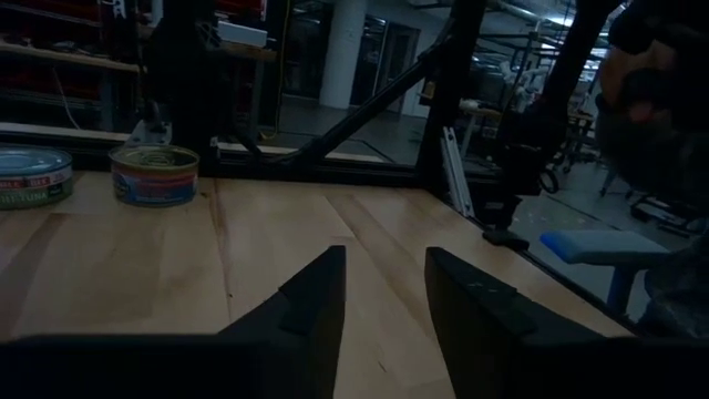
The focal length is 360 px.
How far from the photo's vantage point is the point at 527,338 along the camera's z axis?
0.187 feet

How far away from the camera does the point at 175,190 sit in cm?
36.9

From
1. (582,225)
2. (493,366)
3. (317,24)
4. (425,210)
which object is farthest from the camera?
(317,24)

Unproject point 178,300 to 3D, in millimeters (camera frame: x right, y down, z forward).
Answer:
(-122, 67, 244)

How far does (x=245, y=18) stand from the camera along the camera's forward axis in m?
2.71

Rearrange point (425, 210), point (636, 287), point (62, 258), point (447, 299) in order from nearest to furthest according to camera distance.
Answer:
1. point (447, 299)
2. point (62, 258)
3. point (425, 210)
4. point (636, 287)

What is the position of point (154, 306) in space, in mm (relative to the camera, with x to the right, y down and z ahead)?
(-133, 68, 234)

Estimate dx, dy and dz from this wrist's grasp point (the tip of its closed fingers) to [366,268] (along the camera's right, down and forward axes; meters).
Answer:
(-0.002, 0.042, 0.223)

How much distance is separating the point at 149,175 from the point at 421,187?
1.337ft

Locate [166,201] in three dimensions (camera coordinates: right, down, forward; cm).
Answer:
(-19.6, -0.2, 36.7)

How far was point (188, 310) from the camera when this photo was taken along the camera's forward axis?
0.24 metres

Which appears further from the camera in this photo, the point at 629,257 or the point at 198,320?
the point at 629,257

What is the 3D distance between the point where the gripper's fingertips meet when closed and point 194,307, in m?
0.19

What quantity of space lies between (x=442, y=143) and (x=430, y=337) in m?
0.38

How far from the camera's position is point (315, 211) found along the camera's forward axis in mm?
435

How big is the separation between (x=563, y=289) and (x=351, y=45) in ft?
15.41

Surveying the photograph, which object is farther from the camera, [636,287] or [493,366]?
[636,287]

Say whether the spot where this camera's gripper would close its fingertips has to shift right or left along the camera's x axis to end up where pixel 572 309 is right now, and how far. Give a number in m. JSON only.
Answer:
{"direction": "right", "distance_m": 0.193}

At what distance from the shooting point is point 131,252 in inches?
11.25

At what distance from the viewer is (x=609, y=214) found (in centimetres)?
365.0

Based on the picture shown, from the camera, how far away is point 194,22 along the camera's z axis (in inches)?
15.56

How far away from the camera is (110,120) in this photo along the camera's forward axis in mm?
2559

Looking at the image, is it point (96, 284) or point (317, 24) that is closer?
point (96, 284)

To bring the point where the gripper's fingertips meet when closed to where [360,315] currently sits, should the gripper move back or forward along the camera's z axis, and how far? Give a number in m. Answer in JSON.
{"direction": "forward", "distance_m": 0.158}

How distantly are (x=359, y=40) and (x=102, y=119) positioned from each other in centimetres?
308.4

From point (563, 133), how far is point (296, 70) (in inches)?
172.63

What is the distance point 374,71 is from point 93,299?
481.8cm
